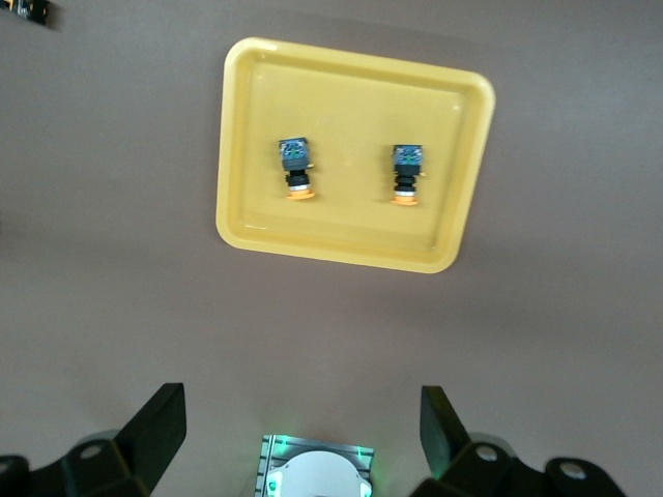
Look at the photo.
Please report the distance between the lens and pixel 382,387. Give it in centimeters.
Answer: around 65.8 centimeters
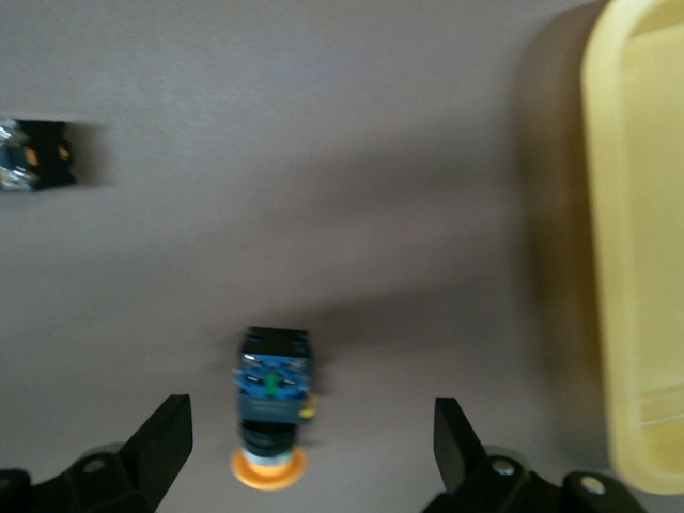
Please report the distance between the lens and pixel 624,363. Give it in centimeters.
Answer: around 20.2 centimeters
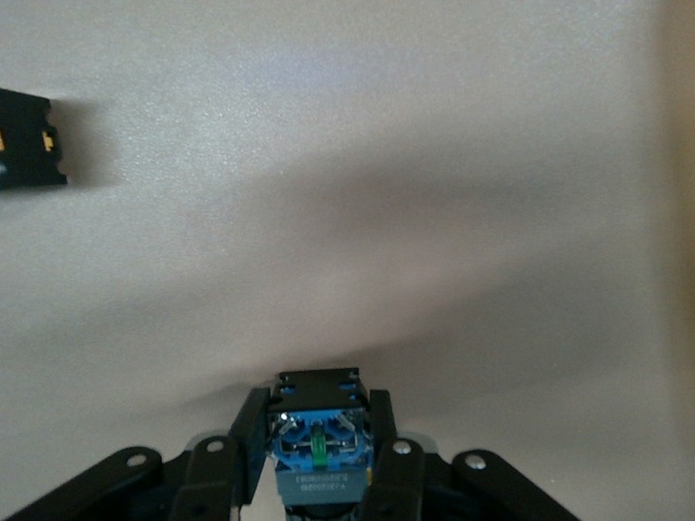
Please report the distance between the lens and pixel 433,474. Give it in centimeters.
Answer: around 11.1 centimeters
